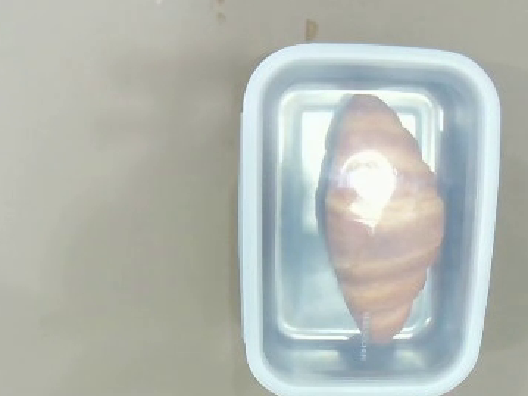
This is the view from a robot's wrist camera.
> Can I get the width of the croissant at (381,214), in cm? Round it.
7 centimeters
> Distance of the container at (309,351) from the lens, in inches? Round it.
14 inches
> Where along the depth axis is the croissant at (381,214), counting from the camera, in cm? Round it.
28 centimeters
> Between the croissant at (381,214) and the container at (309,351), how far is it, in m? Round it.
0.11 meters
